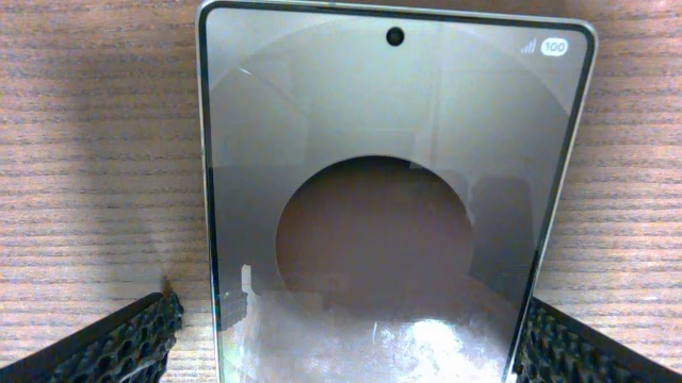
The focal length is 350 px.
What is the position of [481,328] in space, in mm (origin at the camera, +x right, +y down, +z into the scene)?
(38, 38, 96)

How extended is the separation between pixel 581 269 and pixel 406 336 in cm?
5.0

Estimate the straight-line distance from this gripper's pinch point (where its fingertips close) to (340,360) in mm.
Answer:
16

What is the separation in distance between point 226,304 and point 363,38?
76 mm

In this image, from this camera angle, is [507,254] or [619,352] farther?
[507,254]

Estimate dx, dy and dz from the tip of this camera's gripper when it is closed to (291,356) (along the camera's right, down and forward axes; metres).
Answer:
(-0.014, 0.014, 0.005)

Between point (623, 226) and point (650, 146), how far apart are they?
0.068 ft

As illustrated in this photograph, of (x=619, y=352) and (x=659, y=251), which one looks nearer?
(x=619, y=352)

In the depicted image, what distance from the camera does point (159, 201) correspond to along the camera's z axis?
0.286 ft

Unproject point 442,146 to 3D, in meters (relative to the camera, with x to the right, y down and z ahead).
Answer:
(0.023, -0.011, 0.080)

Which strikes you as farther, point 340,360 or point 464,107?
point 340,360

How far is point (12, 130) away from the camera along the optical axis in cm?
8.2

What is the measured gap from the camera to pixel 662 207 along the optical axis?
0.087 metres

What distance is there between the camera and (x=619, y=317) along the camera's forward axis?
96 millimetres

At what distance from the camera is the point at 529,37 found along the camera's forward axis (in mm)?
73

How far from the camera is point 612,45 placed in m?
0.075

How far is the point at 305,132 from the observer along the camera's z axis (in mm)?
80

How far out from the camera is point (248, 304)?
0.311ft

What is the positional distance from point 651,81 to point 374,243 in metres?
0.074

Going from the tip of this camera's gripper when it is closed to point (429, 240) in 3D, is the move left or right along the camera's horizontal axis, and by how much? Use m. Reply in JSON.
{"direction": "right", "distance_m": 0.023}

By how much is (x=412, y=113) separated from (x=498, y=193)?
29 millimetres

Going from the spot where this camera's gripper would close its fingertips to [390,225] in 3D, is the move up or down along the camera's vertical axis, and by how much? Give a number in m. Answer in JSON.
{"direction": "up", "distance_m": 0.025}

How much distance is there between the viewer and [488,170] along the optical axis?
0.269 feet

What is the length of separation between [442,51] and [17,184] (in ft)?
0.353

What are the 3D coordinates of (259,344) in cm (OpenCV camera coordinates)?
(-2.4, 4.4, 9.9)
